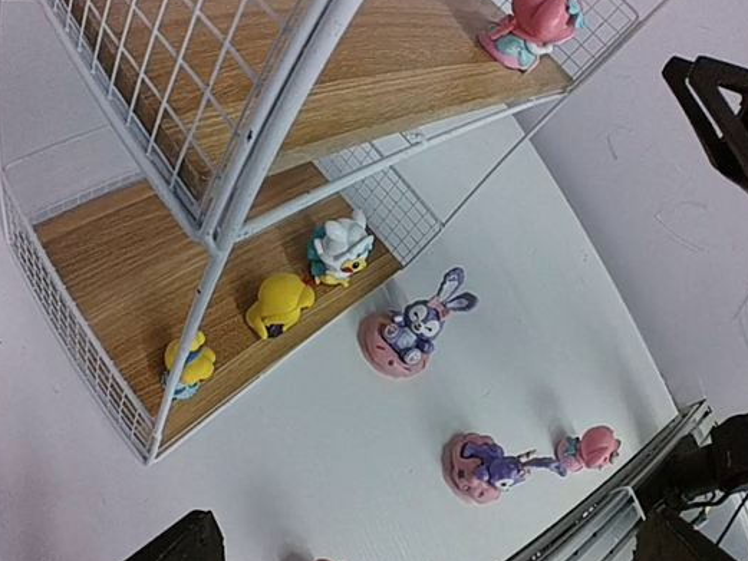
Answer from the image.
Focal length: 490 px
> Nudge the purple bunny at pixel (411, 332) a little rightward in the picture: are the pink hatted toy at pixel (546, 19) and the purple bunny at pixel (411, 332) then further apart or closer together?
closer together
> If this photo were rotated 180 degrees, would the pink hatted toy at pixel (546, 19) end up to the left or right of the small yellow toy at pixel (283, 294)?
left
> Seen from the wrist camera, should the robot steer its gripper left or right to retreat from the small yellow toy at pixel (283, 294)?
right
> In a NumPy image array indexed as img[row, col] with row 0 at the top, is the row index of the small yellow toy at pixel (283, 294) smaller than that of the pink hatted toy at pixel (546, 19)?
no
> A list sorted from nearest to farthest from the camera puts the pink hatted toy at pixel (546, 19) before the small yellow toy at pixel (283, 294). Is that order wrong or correct?
correct
